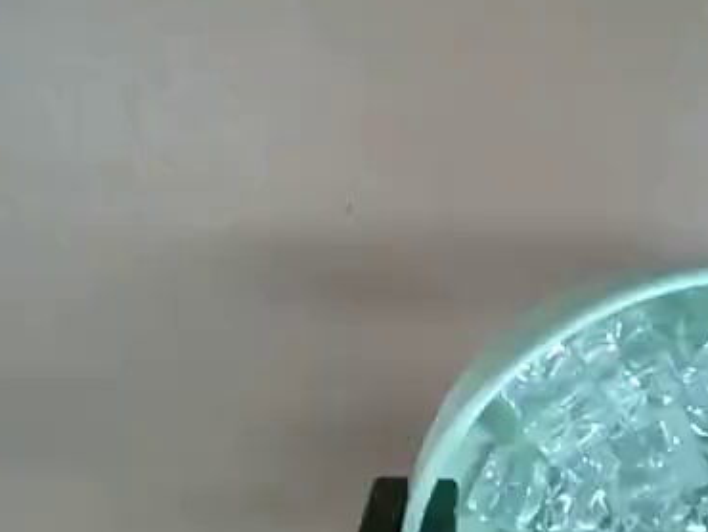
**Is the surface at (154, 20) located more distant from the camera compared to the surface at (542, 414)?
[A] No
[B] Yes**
B

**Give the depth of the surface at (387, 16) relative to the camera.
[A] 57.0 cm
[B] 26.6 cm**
B

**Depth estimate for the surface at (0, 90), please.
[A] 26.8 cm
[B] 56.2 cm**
A

